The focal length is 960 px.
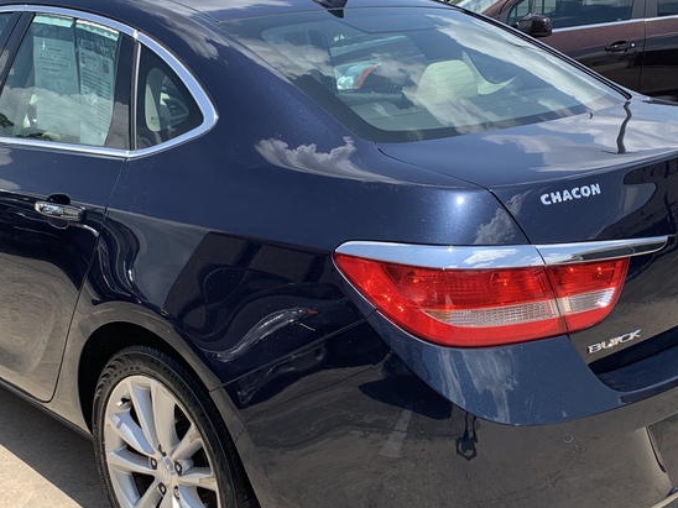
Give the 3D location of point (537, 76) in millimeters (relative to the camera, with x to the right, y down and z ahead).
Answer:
(648, -581, 3147)

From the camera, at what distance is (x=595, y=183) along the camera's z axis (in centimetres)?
215

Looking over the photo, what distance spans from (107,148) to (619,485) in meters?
1.66

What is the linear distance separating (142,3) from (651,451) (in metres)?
1.94

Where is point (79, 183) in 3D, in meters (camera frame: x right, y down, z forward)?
(-0.75, -0.20, 2.76)

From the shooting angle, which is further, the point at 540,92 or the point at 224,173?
the point at 540,92

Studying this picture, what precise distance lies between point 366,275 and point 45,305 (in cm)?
128

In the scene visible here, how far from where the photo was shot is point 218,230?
2.33 meters

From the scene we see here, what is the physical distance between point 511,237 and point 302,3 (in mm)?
1432

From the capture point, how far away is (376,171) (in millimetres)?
2186

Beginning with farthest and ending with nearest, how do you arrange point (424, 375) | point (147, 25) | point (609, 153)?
point (147, 25) → point (609, 153) → point (424, 375)

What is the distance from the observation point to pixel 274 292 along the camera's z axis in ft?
7.16

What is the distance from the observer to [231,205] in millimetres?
2336

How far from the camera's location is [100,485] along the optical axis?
3281mm

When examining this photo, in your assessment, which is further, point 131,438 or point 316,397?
point 131,438

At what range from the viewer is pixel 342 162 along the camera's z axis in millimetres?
2254

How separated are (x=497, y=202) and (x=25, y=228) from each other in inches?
61.5

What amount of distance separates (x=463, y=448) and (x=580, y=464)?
0.93 feet

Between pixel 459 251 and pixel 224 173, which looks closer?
pixel 459 251

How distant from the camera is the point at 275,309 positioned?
7.14 feet

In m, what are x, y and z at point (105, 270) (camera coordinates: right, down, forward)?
(-0.64, 0.04, 2.60)

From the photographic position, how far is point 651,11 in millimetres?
7466

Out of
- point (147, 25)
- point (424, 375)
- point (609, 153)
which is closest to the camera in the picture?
point (424, 375)
